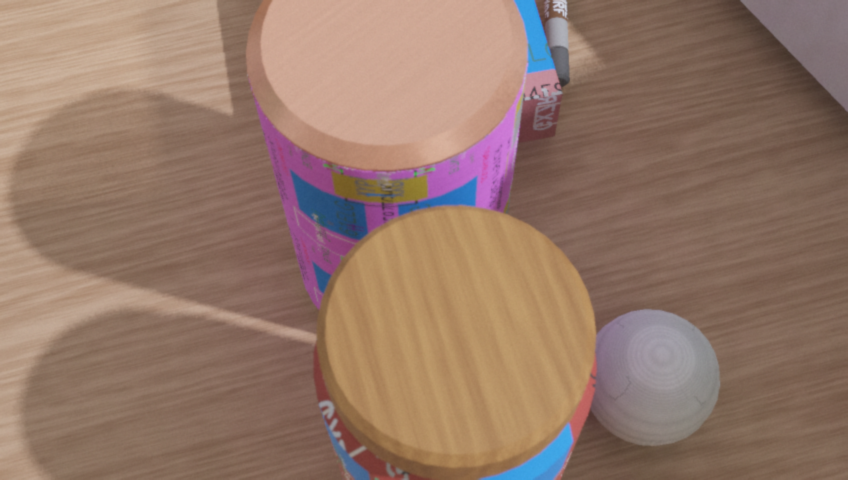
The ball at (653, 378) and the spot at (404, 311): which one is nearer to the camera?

The spot at (404, 311) is in front.

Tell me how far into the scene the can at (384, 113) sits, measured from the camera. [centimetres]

Roughly 24.7 centimetres from the viewpoint.

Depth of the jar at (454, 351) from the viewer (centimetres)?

Looks like 21.8 centimetres.

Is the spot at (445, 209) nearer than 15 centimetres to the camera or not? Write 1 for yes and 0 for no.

0

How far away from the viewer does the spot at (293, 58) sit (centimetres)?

Its depth is about 25.3 centimetres.

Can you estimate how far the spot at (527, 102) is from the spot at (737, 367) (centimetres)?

I get 10.8 centimetres.

